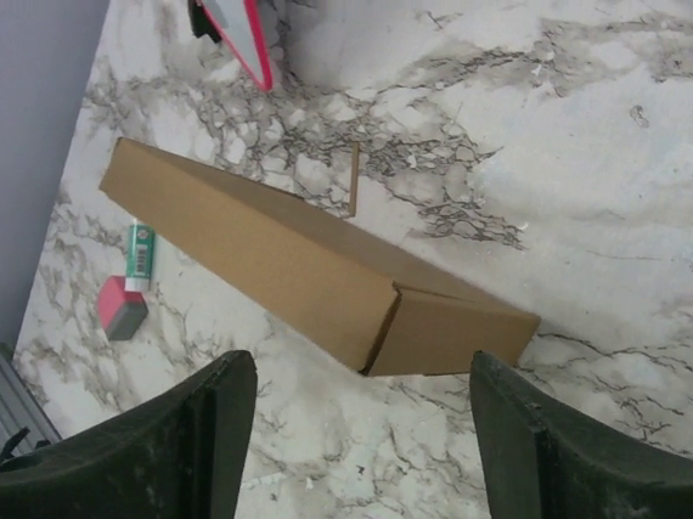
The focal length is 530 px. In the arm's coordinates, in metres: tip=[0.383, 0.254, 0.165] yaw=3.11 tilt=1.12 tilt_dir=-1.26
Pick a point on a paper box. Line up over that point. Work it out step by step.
Paper box: pixel (396, 316)
Where the gripper would land: (540, 363)
Error right in the picture ≈ 0.000 m
Error up in the picture ≈ 0.015 m
Picture right, in the arm's axes = (cos(yaw), sin(yaw)) = (cos(3.11), sin(3.11)) = (-1.000, 0.032)
Picture up, in the arm's axes = (-sin(yaw), cos(yaw)) = (-0.032, -1.000)
Move = error right · picture right + error up · picture up = 0.000 · (-1.000, 0.032) + 0.015 · (-0.032, -1.000) = (0.000, -0.015) m
Goal = tip + move = (0.383, 0.254) + (0.000, -0.015) = (0.383, 0.239) m
Length of the move = √(0.000² + (-0.015)²) = 0.015 m
Already lined up (within 0.02 m)? 0.015 < 0.02, so yes
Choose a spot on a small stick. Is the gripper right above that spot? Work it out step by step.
Small stick: pixel (353, 189)
Where the gripper would land: (540, 363)
Error right in the picture ≈ -0.118 m
Error up in the picture ≈ 0.116 m
Picture right, in the arm's axes = (cos(yaw), sin(yaw)) = (cos(3.11), sin(3.11)) = (-1.000, 0.032)
Picture up, in the arm's axes = (-sin(yaw), cos(yaw)) = (-0.032, -1.000)
Move = error right · picture right + error up · picture up = -0.118 · (-1.000, 0.032) + 0.116 · (-0.032, -1.000) = (0.114, -0.120) m
Goal = tip + move = (0.383, 0.254) + (0.114, -0.120) = (0.497, 0.134) m
Length of the move = √(0.114² + (-0.120)²) = 0.166 m
Lined up (within 0.02 m)? 0.166 ≥ 0.02, so no
